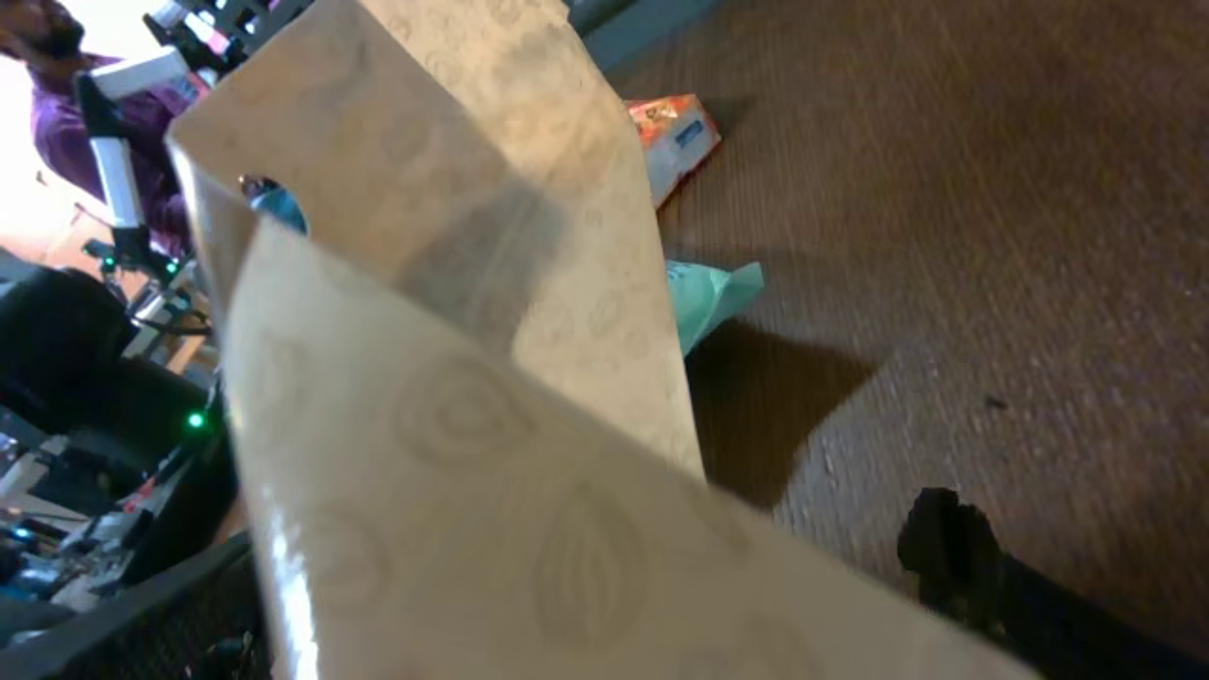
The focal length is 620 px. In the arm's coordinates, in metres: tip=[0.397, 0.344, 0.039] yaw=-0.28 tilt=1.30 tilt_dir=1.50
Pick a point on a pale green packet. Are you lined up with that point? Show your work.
Pale green packet: at (715, 293)
Where the gripper would land, going straight down: (597, 563)
Error right in the picture ≈ 0.017 m
Error up in the picture ≈ 0.077 m
Picture right, in the arm's axes = (cos(yaw), sin(yaw)) = (cos(-0.28), sin(-0.28)) = (0.961, -0.276)
Picture up, in the arm's axes = (-sin(yaw), cos(yaw)) = (0.276, 0.961)
Move = error right × picture right + error up × picture up = 0.017 × (0.961, -0.276) + 0.077 × (0.276, 0.961) = (0.038, 0.069) m
New position = tip + move = (0.397, 0.344) + (0.038, 0.069) = (0.435, 0.413) m
Distance to move = √(0.038² + 0.069²) = 0.079 m
Lined up (within 0.02 m)? 0.079 ≥ 0.02, so no
